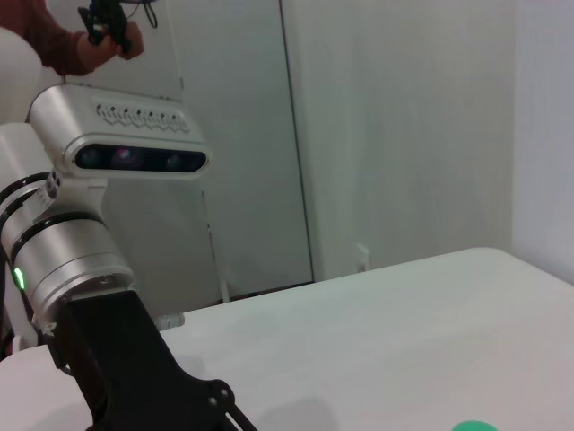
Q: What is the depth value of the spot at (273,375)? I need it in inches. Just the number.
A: 19.5
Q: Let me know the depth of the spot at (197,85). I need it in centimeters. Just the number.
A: 167.7
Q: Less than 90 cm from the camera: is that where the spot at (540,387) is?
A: Yes
